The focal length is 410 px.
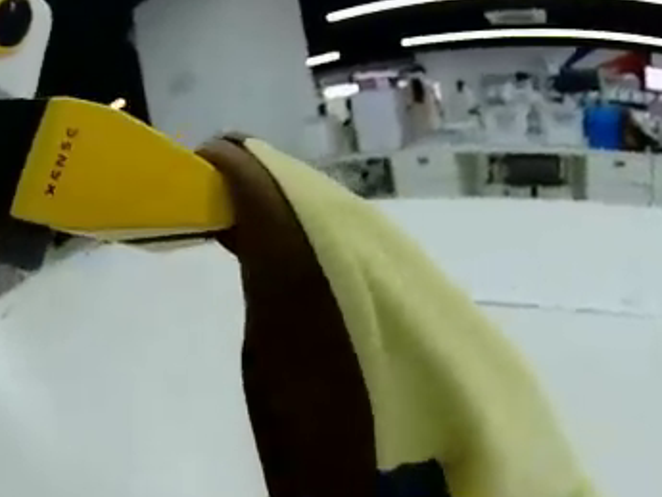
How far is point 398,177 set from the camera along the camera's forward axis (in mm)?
2467

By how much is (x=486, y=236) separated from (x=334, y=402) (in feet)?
2.440

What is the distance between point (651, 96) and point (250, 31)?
14.861 feet

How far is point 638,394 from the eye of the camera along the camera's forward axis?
292mm

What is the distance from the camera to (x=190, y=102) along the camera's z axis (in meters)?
2.993

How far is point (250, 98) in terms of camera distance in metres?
2.911

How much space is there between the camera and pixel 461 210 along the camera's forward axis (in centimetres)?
98.2

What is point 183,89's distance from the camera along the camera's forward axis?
299.9 cm

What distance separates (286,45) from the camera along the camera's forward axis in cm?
326.0

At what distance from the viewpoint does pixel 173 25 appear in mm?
2865

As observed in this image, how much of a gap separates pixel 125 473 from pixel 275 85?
10.542ft

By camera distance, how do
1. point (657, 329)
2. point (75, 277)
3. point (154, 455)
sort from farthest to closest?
point (75, 277) > point (657, 329) > point (154, 455)

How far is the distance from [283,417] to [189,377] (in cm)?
43.1

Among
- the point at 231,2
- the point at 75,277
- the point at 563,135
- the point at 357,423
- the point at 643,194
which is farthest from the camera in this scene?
the point at 231,2

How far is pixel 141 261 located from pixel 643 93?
5384 mm

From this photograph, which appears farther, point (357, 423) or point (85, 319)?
point (85, 319)

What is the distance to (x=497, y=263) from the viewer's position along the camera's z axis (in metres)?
0.632

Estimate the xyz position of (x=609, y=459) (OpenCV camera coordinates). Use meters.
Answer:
(0.223, 0.159, 0.237)

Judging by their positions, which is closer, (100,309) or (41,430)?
(41,430)

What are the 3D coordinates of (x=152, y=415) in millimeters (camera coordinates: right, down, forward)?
(-210, 184, 410)

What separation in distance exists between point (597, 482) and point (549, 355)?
178 millimetres

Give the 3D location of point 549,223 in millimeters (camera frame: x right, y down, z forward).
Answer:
(467, -70, 793)

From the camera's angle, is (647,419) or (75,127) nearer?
(75,127)
